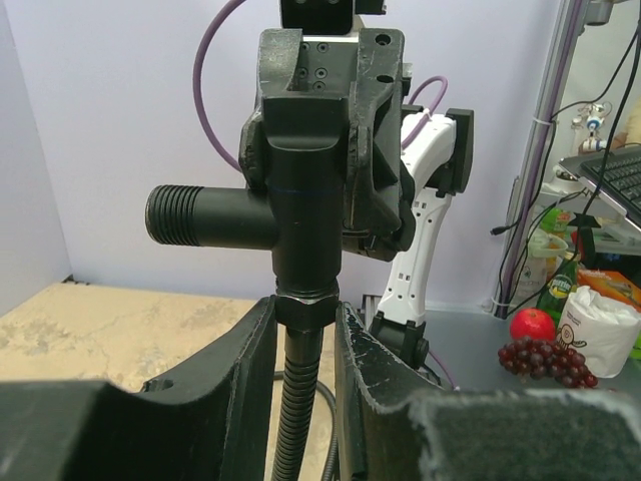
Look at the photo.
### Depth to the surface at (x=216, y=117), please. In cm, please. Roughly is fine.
79 centimetres

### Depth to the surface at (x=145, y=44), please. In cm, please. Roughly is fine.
75 centimetres

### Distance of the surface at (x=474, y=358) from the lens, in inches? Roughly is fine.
29 inches

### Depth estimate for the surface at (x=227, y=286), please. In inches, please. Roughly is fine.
37 inches

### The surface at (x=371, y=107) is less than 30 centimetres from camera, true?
yes

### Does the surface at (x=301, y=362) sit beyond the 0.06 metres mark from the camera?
yes

